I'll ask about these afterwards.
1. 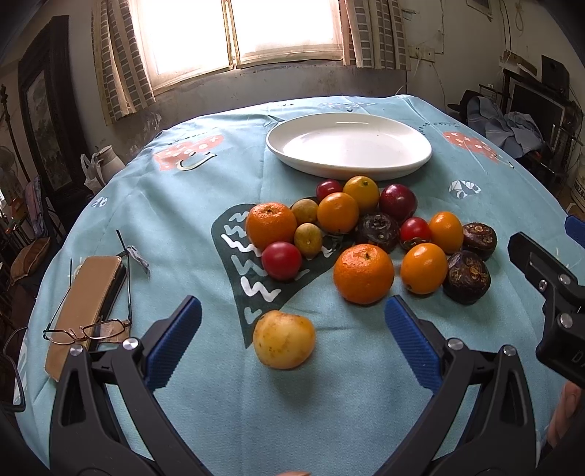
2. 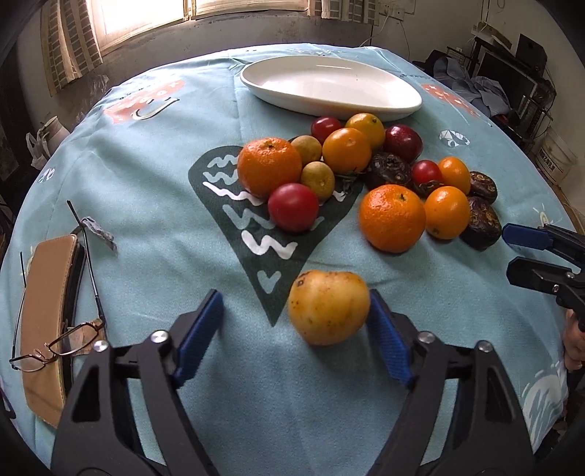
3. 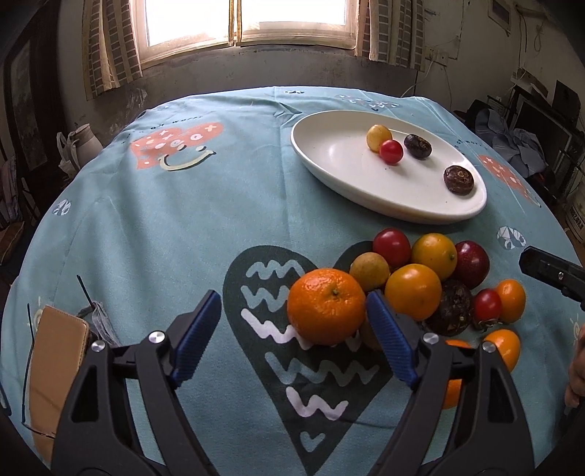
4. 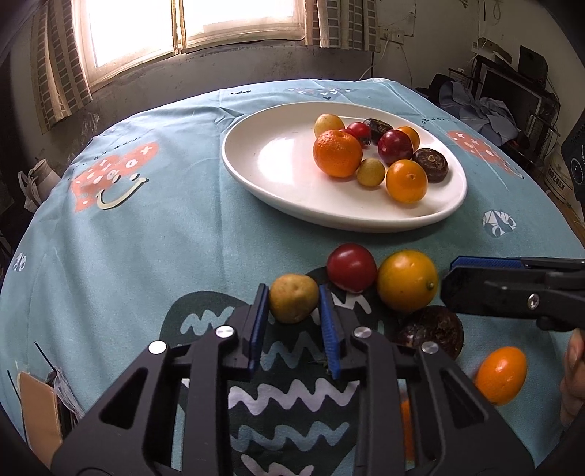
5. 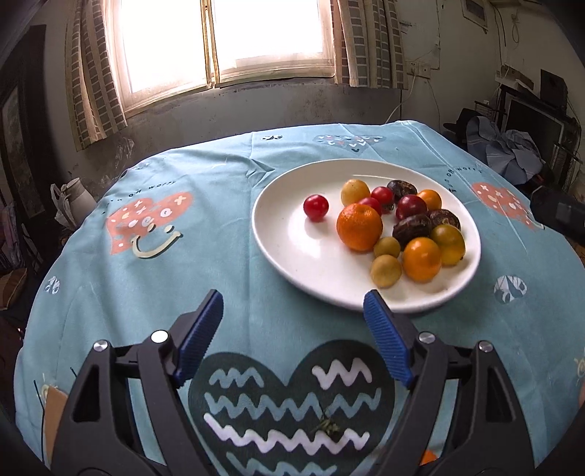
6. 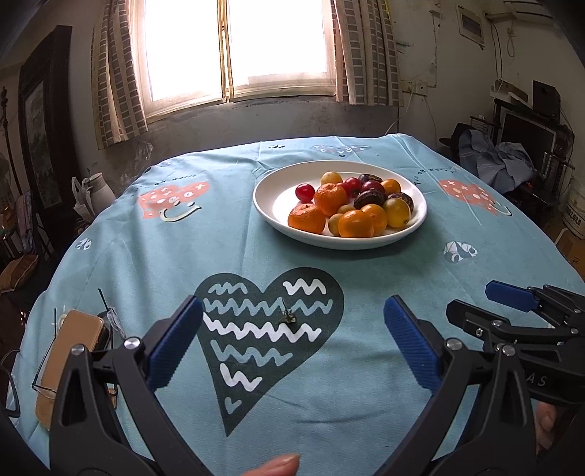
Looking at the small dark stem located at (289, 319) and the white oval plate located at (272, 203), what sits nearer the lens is the small dark stem.
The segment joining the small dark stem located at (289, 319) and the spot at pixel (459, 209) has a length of 31 centimetres.
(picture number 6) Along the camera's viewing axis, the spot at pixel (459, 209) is 29 centimetres out.
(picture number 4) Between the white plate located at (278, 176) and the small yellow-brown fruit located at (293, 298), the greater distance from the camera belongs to the white plate.
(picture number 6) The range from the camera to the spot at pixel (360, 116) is 104 centimetres.
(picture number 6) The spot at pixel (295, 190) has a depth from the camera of 37 centimetres.
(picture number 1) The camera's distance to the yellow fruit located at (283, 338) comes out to 11 centimetres.
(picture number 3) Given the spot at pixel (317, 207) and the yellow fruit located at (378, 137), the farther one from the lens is the yellow fruit located at (378, 137).
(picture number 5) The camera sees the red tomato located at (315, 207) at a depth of 25 centimetres.
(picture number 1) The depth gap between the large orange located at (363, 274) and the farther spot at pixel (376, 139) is 21 centimetres.
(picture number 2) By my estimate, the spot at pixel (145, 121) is 22 centimetres from the camera.
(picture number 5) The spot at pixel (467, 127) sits 75 centimetres from the camera.
